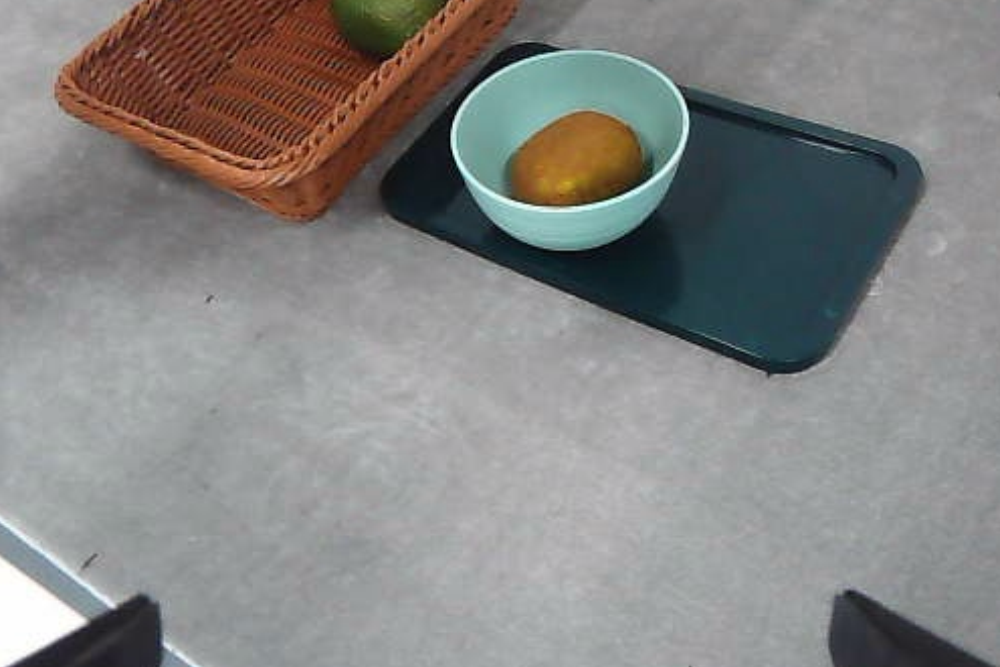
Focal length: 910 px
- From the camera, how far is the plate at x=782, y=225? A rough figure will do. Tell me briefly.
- Estimated at 19 in.
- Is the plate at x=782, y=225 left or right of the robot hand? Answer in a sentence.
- I'd say right.
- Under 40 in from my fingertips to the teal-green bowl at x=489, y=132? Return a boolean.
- True
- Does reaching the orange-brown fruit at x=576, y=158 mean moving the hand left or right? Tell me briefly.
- Right.
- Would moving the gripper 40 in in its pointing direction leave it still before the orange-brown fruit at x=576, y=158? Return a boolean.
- False
